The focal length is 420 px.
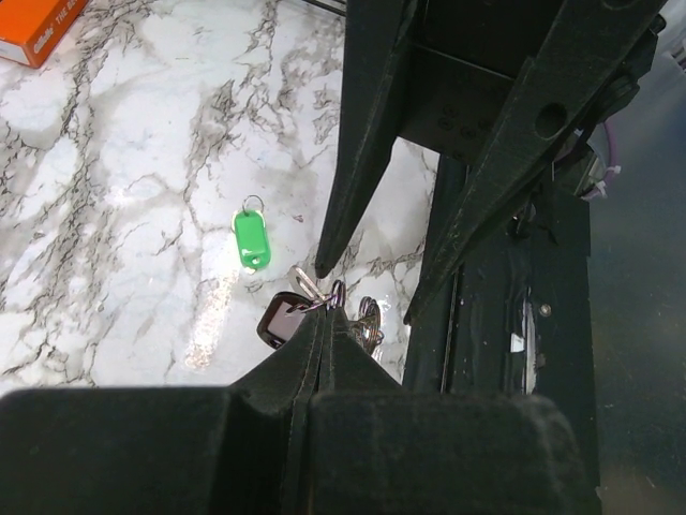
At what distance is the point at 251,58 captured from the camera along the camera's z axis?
402 millimetres

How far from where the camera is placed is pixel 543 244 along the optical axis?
15.31 inches

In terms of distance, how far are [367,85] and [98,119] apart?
0.30 meters

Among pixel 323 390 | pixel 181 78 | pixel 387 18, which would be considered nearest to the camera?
pixel 323 390

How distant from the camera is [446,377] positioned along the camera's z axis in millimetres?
321

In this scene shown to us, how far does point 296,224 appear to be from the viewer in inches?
13.34

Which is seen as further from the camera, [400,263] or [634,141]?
[634,141]

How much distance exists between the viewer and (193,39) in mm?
395

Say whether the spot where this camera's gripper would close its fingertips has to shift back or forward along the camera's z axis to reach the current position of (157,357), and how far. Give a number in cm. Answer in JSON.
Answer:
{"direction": "forward", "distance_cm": 12.5}

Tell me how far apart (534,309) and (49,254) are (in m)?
0.37

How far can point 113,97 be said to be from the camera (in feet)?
1.14

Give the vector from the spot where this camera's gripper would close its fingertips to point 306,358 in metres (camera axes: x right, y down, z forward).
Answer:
(-0.003, 0.003, -0.053)

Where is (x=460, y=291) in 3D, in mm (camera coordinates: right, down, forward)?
(96, 24, 353)

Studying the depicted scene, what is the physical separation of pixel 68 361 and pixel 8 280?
69 millimetres

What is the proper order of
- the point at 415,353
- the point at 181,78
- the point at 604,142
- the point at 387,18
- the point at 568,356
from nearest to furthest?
the point at 387,18 → the point at 415,353 → the point at 568,356 → the point at 181,78 → the point at 604,142

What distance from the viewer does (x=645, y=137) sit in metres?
0.49

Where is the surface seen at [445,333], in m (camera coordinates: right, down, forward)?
(0.079, 0.056, 0.334)

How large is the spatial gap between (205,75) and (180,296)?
0.697 ft

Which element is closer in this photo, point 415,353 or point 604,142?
point 415,353

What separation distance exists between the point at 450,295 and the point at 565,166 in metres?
0.21

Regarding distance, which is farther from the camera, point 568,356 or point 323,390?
point 568,356

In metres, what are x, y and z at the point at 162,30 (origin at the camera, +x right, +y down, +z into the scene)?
(-0.172, -0.218, 0.390)

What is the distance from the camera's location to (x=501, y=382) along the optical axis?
32.5 cm

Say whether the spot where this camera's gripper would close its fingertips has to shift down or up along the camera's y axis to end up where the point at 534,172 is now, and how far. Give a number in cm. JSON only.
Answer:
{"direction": "up", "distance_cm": 4.7}

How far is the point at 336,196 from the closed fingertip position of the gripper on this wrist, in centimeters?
4.2

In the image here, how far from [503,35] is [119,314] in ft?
0.89

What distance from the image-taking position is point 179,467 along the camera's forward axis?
3.0 centimetres
